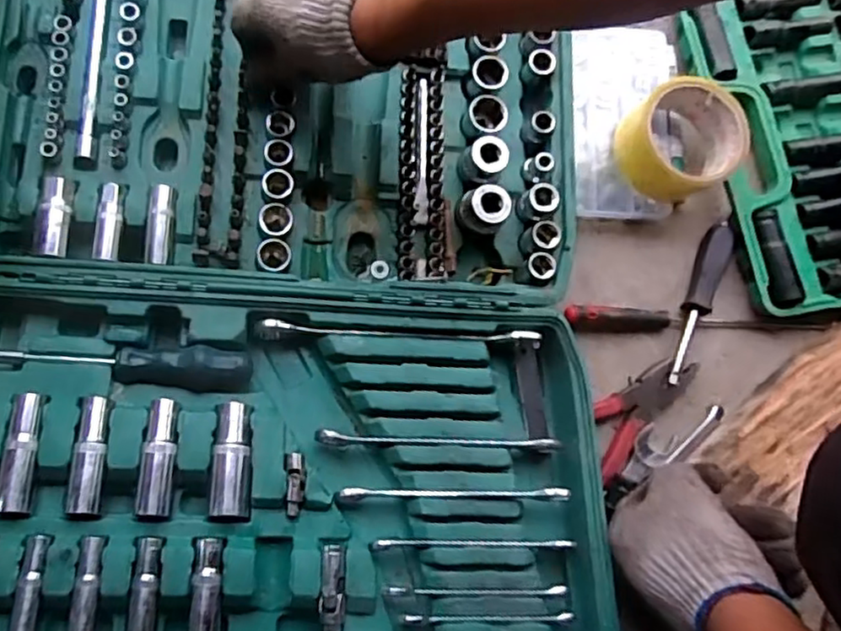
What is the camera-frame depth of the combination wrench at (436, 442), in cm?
45.7
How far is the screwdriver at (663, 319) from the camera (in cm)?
52.8
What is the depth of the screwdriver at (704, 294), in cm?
53.3
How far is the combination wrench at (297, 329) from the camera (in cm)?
49.7
